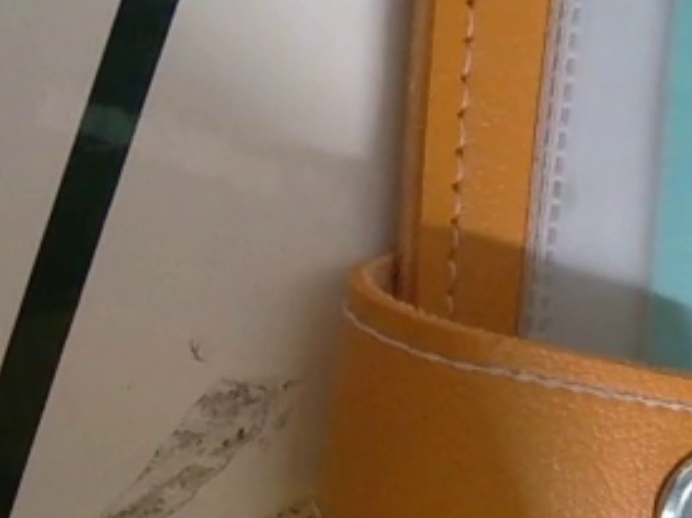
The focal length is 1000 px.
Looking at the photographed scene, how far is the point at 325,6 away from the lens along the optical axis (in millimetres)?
79

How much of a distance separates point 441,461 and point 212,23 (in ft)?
0.123

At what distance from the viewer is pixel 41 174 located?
72 mm

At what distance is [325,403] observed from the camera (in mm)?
87

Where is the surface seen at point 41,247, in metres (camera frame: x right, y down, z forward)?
(-0.022, -0.001, 0.073)

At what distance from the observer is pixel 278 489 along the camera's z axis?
0.086 metres

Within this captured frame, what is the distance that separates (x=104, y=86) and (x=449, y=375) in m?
0.033

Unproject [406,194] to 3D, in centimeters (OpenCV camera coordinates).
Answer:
(0.5, -0.5, 8.3)

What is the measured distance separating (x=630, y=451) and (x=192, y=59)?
47 mm

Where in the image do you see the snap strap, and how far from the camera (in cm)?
(534, 461), 7.8 cm

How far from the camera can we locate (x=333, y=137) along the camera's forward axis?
8.1 cm

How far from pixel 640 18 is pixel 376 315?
35 millimetres

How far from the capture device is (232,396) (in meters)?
0.083

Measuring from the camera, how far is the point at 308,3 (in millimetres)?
78

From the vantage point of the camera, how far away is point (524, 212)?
0.084m
